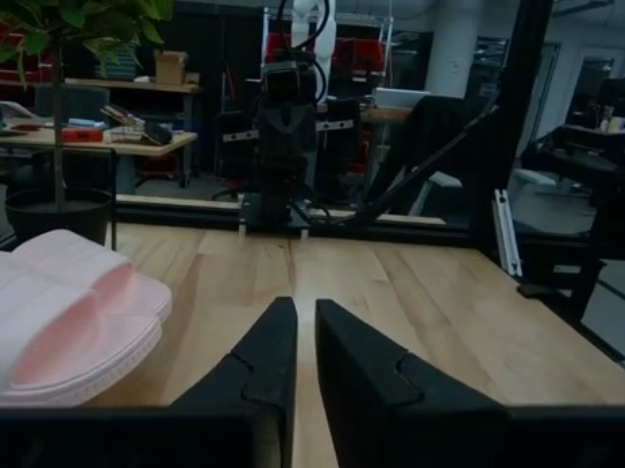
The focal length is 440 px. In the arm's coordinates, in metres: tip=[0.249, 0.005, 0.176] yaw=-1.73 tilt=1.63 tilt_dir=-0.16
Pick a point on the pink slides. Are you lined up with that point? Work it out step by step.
Pink slides: pixel (8, 331)
Spot straight below the gripper: below the image
Error right in the image ≈ -0.151 m
Error up in the image ≈ 0.126 m
Image right, in the arm's axes = (cos(yaw), sin(yaw)) = (cos(-1.73), sin(-1.73)) = (-0.159, -0.987)
Image up, in the arm's axes = (-sin(yaw), cos(yaw)) = (0.987, -0.159)
Move = error right × image right + error up × image up = -0.151 × (-0.159, -0.987) + 0.126 × (0.987, -0.159) = (0.148, 0.129) m
Goal = tip + move = (0.249, 0.005) + (0.148, 0.129) = (0.397, 0.134) m
Distance to move = √(0.148² + 0.129²) = 0.196 m
Lined up (within 0.02 m)? 0.196 ≥ 0.02, so no
